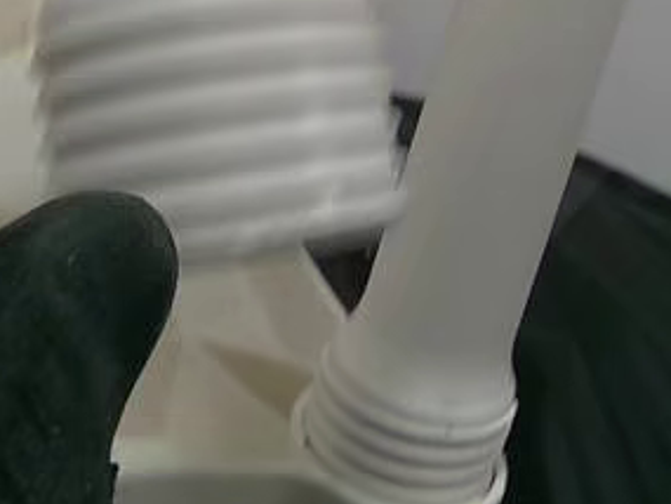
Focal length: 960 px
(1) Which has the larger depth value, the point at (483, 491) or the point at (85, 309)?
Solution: The point at (483, 491)
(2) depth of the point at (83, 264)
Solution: ~82 mm
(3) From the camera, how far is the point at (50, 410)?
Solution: ~75 mm
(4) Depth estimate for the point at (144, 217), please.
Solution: ~96 mm
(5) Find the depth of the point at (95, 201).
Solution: ~90 mm
